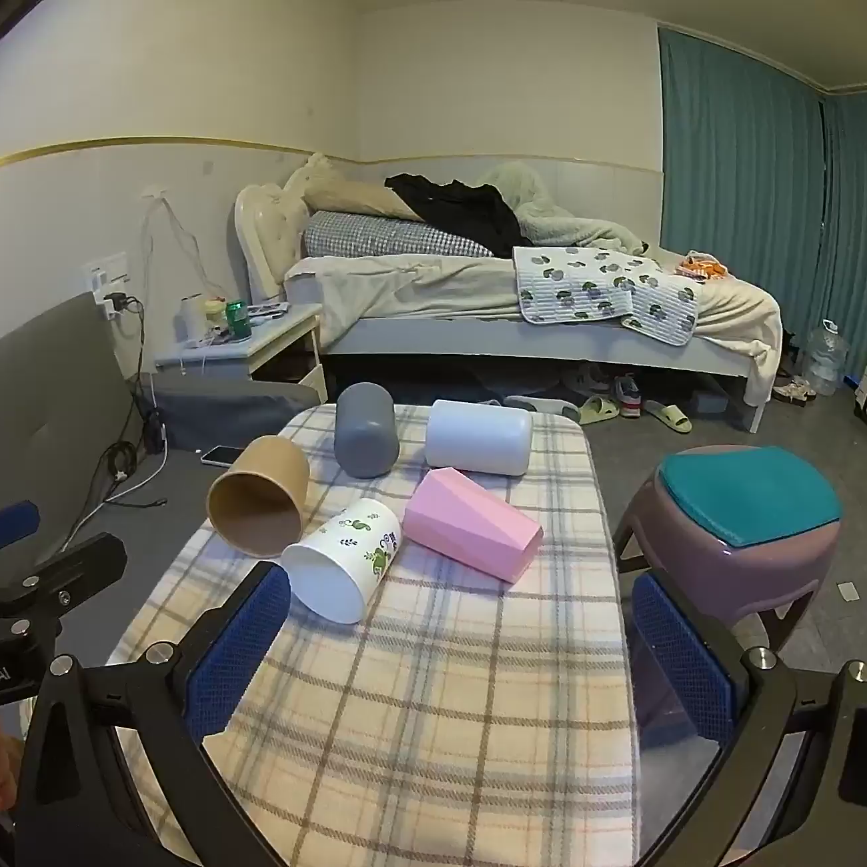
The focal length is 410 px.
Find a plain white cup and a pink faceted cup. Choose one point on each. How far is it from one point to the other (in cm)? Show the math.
Plain white cup: pixel (480, 437), depth: about 40.5 cm
Pink faceted cup: pixel (473, 524), depth: about 30.1 cm
Gap in the image plane: about 6.7 cm
Depth gap = 40.5 - 30.1 = 10.4 cm
Distance = sqrt(gap in the image plane^2 + depth gap^2) = sqrt(6.7^2 + 10.4^2) = 12.4 cm
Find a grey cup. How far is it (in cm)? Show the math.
Location: (365, 431)
Edges: (335, 430), (397, 430)
Apparent size = 397 - 335 = 62 px
Actual size: about 6.5 cm
Distance from the camera = focal length * actual size / apparent size = 410 * 6.5 / 62 = 43.0 cm
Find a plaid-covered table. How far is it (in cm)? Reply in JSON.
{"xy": [463, 701], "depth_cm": 22.9}
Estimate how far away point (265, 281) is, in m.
1.385
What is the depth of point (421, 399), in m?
1.714
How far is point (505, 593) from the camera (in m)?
0.305
